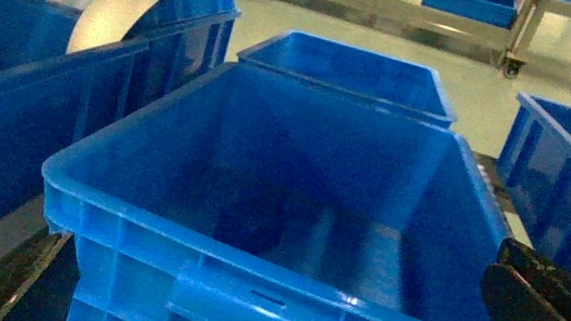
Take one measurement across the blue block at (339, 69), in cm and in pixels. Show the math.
Physical size ≈ 32.1 cm
Edge pixels: (255, 45), (449, 101)
Apparent size = √((449 - 255)² + (101 - 45)²) = 202 px
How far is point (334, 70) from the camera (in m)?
1.07
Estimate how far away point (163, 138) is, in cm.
48.9
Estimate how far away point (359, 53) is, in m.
1.04
